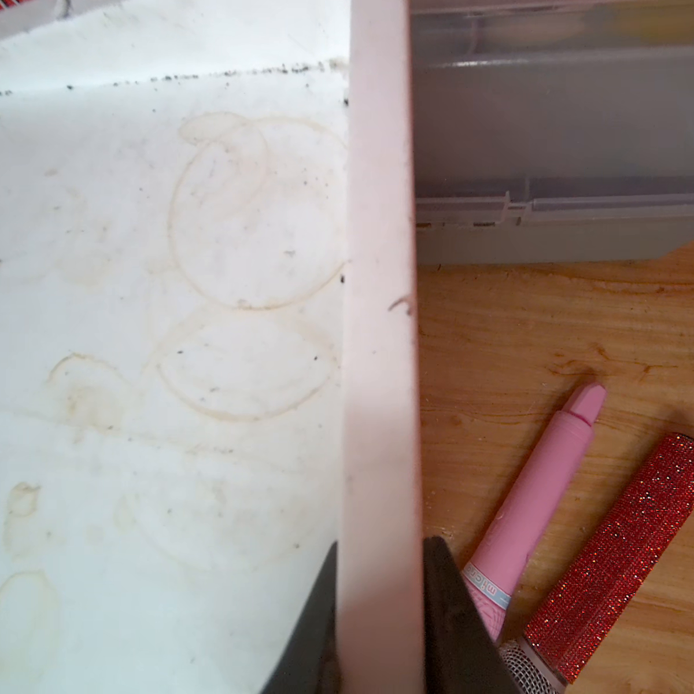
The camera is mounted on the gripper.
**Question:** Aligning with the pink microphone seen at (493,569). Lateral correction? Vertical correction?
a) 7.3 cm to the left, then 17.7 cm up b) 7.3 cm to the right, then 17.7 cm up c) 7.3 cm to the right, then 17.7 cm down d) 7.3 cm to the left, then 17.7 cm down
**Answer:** c) 7.3 cm to the right, then 17.7 cm down

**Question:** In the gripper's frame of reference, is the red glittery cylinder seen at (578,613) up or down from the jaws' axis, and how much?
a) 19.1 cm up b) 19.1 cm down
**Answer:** b) 19.1 cm down

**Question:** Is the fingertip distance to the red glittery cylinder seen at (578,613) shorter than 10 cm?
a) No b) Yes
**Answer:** a) No

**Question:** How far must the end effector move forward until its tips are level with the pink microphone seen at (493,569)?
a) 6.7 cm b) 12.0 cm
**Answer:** b) 12.0 cm

